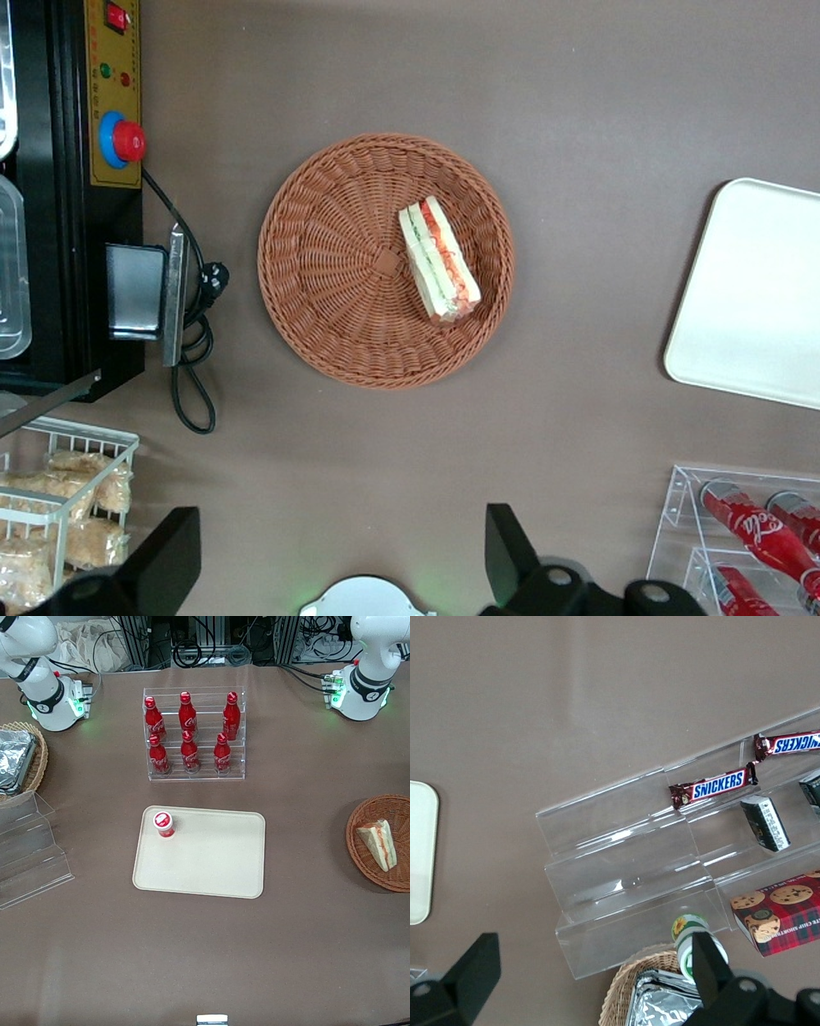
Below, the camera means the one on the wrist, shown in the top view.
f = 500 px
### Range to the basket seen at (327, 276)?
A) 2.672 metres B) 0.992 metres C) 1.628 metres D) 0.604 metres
D) 0.604 metres

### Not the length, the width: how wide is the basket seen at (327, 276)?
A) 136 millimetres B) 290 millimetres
B) 290 millimetres

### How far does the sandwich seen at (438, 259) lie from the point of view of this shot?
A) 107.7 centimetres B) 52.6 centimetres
B) 52.6 centimetres

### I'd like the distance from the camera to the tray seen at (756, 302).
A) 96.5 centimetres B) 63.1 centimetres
B) 63.1 centimetres

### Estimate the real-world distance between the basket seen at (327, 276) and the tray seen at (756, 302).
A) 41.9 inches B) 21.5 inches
B) 21.5 inches

